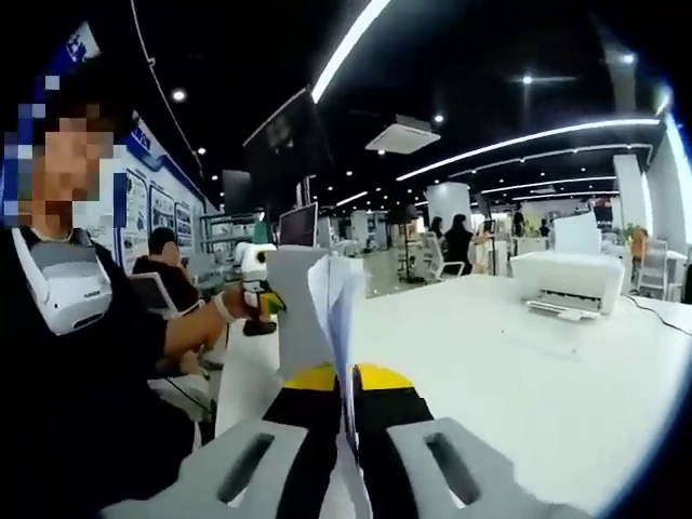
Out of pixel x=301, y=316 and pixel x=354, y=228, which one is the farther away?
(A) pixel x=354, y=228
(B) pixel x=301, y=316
A
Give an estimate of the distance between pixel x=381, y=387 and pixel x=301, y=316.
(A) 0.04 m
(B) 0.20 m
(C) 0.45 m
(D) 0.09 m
B
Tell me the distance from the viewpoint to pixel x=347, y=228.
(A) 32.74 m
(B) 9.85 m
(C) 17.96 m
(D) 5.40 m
D
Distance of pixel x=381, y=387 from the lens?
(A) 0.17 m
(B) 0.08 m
B
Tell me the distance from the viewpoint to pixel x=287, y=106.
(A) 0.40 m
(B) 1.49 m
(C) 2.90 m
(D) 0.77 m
D
